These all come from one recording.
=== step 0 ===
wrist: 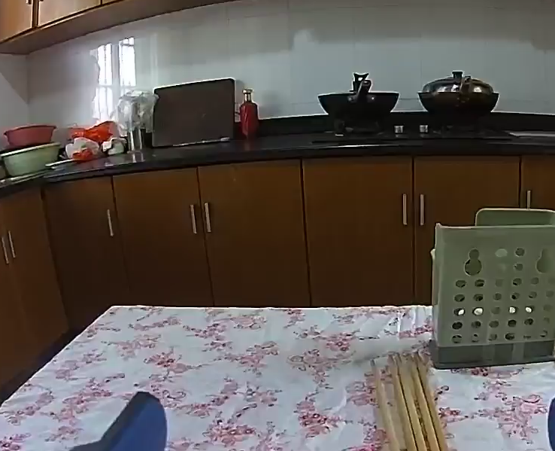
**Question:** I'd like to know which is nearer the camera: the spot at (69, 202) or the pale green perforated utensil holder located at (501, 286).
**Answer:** The pale green perforated utensil holder located at (501, 286)

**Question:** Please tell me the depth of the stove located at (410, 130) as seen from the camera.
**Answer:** Roughly 163 cm

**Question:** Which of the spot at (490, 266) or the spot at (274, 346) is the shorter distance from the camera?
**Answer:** The spot at (490, 266)

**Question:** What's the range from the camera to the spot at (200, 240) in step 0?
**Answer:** Roughly 167 cm

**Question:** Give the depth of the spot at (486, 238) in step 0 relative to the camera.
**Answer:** Roughly 36 cm

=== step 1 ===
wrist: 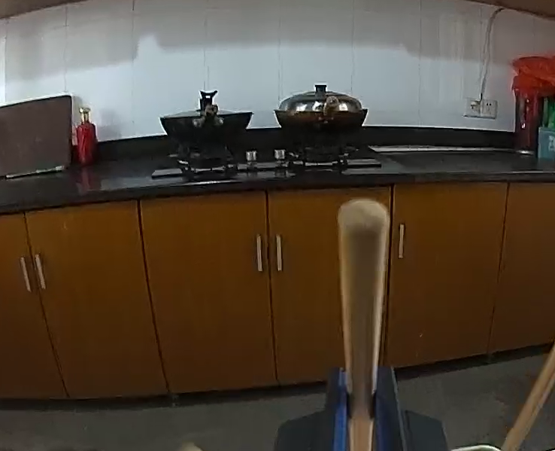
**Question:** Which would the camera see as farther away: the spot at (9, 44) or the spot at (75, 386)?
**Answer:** The spot at (9, 44)

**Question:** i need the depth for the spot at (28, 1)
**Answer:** Roughly 144 cm

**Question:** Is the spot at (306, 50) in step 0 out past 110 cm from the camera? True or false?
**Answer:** True

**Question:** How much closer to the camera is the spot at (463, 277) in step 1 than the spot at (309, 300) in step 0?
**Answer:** 22 cm

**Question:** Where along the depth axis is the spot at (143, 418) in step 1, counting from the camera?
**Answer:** Roughly 140 cm

